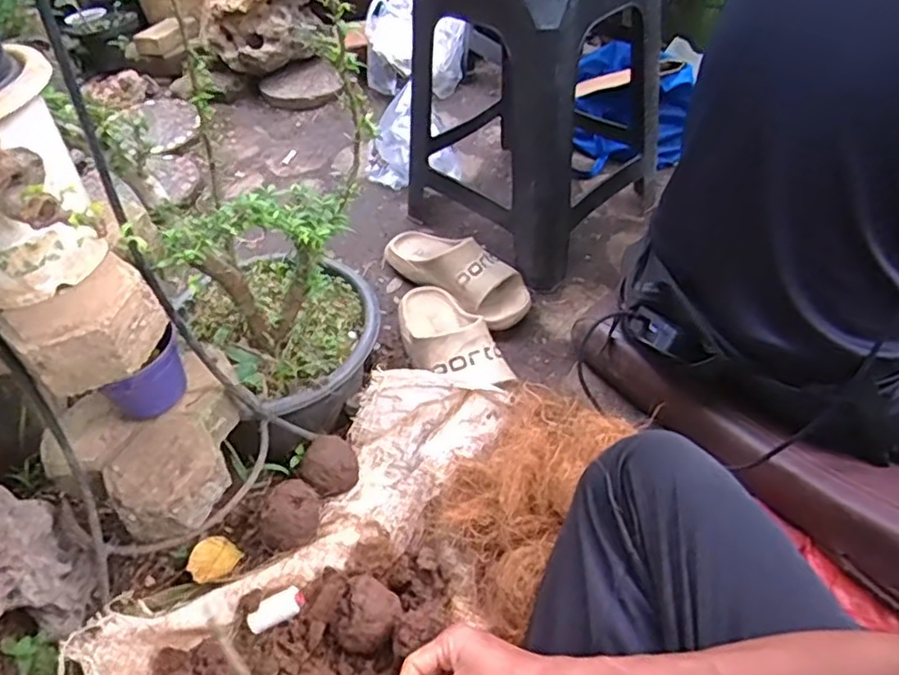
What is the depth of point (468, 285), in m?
0.994
